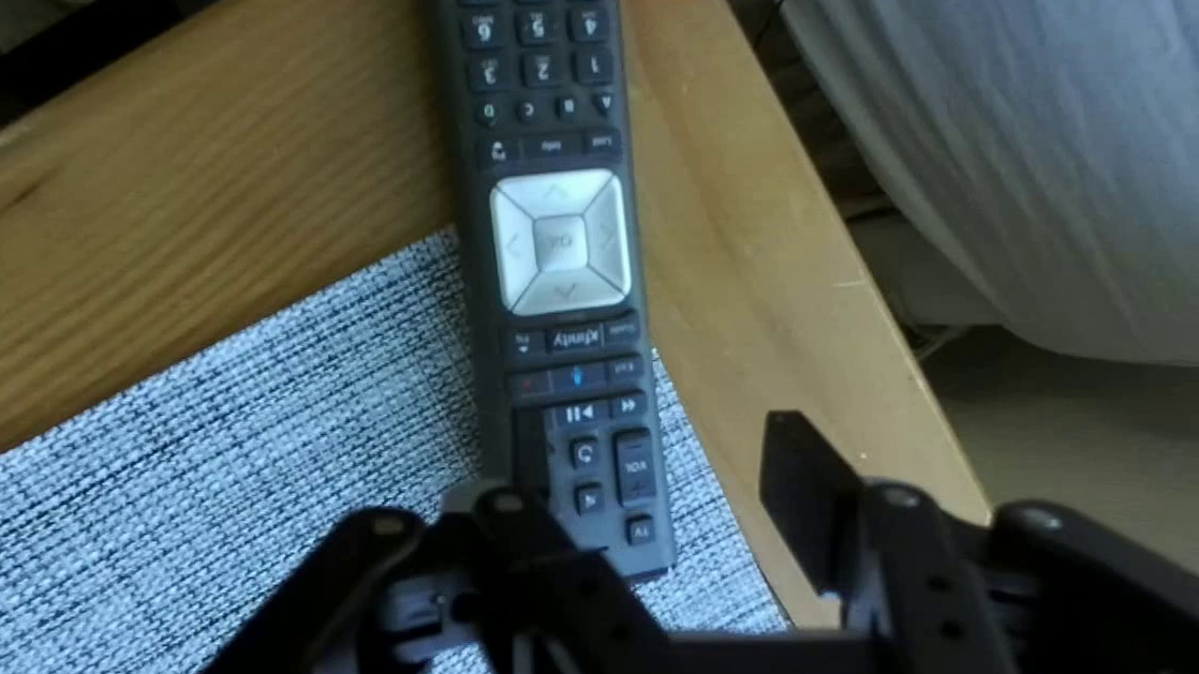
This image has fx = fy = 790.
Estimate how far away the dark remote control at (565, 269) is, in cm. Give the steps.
True size ≈ 4.5 cm
Edges: (466, 279), (640, 262)
Size in pixels = sqrt((640 - 466)^2 + (279 - 262)^2) = 175 px
Depth = focal length * true size / size in pixels = 790 * 4.5 / 175 = 20.3 cm
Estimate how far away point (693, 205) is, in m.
0.23
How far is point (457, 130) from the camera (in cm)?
18.8
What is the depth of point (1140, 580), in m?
0.10
